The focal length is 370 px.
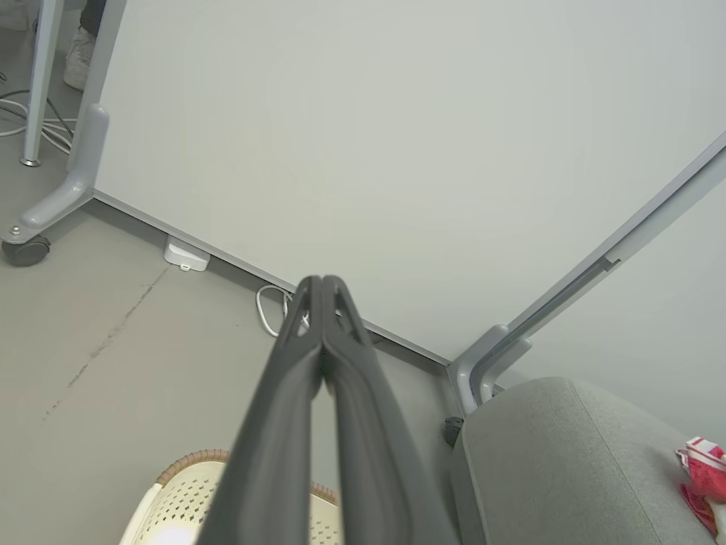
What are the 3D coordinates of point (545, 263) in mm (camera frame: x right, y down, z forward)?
(385, -20, 808)

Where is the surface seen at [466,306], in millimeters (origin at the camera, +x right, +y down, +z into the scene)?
(237, 79, 871)

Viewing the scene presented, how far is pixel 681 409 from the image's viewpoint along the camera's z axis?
1.070 m

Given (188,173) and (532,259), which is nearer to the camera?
(188,173)

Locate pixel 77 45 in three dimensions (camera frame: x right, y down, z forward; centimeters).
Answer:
(-93.6, -74.7, 108.3)

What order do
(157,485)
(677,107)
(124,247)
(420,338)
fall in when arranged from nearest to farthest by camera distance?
(157,485), (677,107), (124,247), (420,338)

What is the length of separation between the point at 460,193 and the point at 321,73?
332mm

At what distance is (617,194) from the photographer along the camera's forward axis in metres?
0.724

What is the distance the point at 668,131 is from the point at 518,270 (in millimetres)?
352

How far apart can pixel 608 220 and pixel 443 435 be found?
578mm

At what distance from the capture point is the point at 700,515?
18.38 inches

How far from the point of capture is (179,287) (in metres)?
0.732

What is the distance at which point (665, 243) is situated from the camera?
2.563ft

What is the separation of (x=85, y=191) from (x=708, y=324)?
1396 mm

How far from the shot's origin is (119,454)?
1.538ft

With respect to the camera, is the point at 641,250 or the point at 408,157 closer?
the point at 408,157

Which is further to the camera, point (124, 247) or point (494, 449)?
point (124, 247)

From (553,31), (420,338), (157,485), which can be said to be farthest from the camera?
(420,338)

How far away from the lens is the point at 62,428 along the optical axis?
17.70 inches

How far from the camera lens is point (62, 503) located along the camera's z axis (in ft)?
1.304

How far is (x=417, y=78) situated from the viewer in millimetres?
598

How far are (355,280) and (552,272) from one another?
1.393 feet

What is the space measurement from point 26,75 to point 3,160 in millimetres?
487
